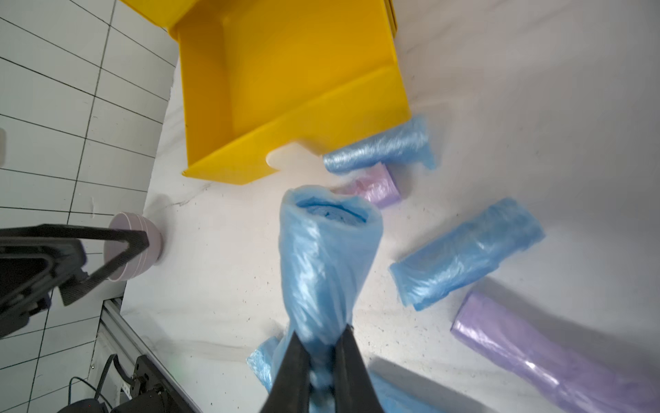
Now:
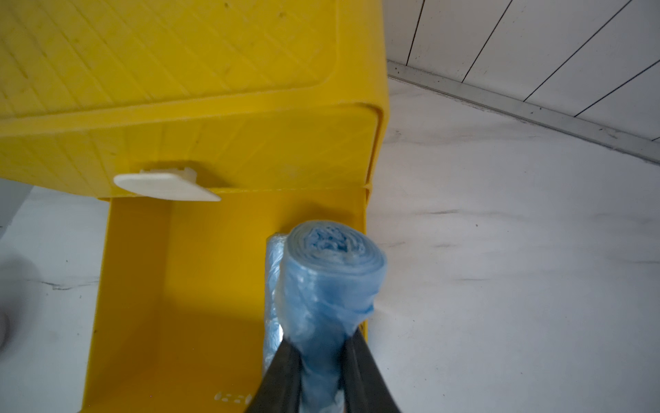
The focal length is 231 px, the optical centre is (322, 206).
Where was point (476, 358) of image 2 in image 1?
[580, 94]
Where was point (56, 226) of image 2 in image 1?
[173, 166]
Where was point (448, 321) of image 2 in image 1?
[528, 74]
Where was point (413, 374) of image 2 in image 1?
[492, 146]
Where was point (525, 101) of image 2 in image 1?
out of view
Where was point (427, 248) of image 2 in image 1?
[482, 15]
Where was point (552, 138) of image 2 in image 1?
out of view
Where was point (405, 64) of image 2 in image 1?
out of view
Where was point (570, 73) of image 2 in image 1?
out of view
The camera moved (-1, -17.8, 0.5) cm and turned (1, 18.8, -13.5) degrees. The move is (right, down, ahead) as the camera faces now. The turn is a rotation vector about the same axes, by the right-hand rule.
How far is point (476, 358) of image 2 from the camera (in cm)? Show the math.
Same point in image 1: (580, 94)
Lens distortion: small, but non-square pixels can throw off triangulation
Depth by eye ≈ 23.2 cm
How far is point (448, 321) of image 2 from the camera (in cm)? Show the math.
Same point in image 1: (528, 74)
Lens distortion: small, but non-square pixels can throw off triangulation
Depth by eye ≈ 24.2 cm
